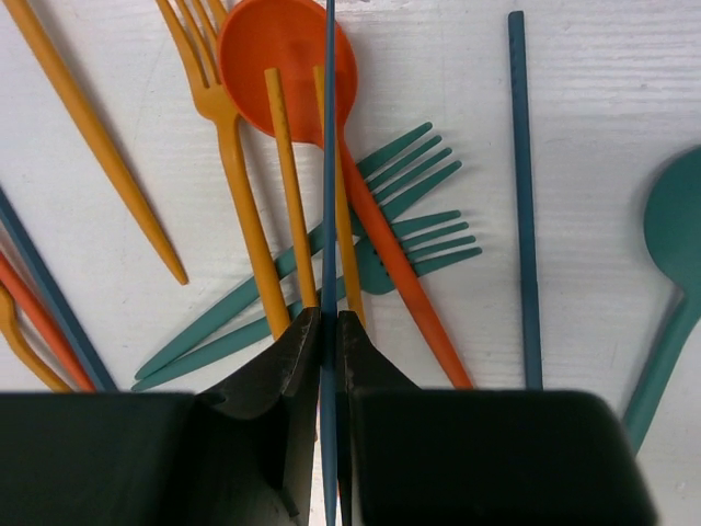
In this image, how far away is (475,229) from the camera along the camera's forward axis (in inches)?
5.81

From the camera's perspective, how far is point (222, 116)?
14.3cm

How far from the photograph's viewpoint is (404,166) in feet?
0.461

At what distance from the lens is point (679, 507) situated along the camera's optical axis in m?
0.178

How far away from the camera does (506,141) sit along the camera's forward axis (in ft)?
0.442

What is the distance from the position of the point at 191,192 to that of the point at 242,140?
3.0 cm

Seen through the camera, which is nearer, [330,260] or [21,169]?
[330,260]

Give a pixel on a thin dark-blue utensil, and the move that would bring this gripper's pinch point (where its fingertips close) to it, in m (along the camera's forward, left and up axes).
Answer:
(330, 164), offset (-0.024, -0.001, 0.048)

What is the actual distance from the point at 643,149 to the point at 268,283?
0.423 feet

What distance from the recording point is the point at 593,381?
6.41 inches

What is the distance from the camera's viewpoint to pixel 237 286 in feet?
0.576

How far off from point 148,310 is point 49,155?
0.073 m

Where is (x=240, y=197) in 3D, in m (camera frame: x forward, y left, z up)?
(0.147, 0.036, 0.025)

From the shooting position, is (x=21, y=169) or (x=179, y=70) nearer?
(x=179, y=70)

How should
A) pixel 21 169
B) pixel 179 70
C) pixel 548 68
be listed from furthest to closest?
pixel 21 169, pixel 179 70, pixel 548 68

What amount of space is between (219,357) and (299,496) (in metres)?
0.097

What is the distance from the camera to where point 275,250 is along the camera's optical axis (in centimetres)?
16.5

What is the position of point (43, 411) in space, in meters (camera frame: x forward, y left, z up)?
(0.033, 0.024, -0.011)

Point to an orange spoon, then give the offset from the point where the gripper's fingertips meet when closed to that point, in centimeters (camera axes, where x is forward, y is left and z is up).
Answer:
(287, 60), offset (-2.2, 1.2, 8.0)
